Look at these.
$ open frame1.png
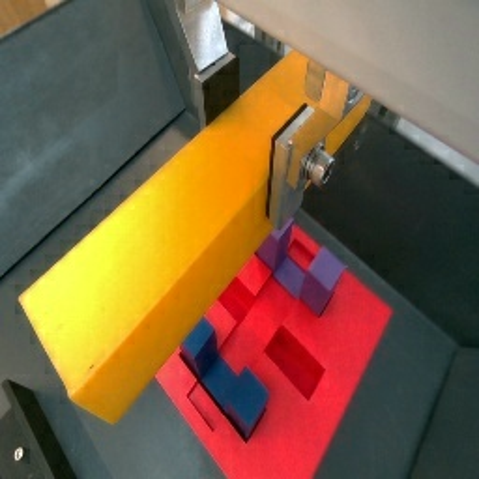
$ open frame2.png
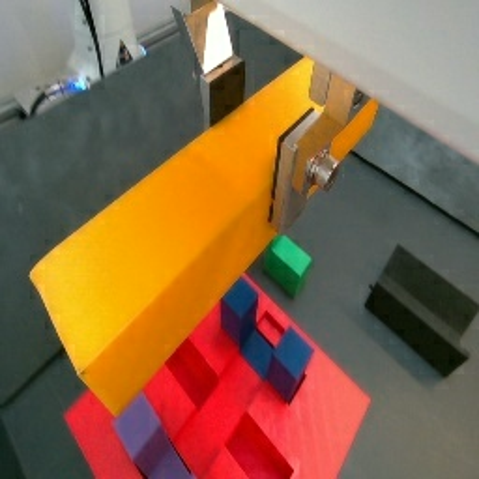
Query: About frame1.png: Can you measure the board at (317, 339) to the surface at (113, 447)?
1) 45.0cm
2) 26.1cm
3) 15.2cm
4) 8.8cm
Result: 2)
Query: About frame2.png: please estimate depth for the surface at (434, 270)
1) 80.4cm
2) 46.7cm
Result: 2)
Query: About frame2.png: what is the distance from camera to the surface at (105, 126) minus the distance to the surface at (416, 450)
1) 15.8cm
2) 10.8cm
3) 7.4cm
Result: 3)
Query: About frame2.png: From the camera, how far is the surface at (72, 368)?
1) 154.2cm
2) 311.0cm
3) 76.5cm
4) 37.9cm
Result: 4)
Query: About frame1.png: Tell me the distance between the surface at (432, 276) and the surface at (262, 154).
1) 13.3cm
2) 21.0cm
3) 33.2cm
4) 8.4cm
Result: 3)
